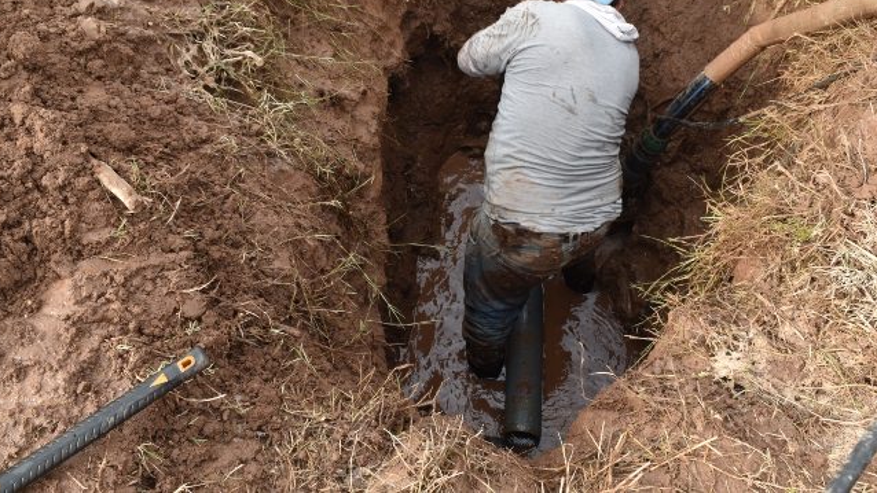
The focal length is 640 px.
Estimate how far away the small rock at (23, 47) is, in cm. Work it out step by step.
Opposite edges: (7, 44), (40, 44)
Physical size ~ 9.8 cm
Apparent size = 40 - 7 = 33 px
Distance = focal length * physical size / apparent size = 640 * 9.8 / 33 = 190.1 cm
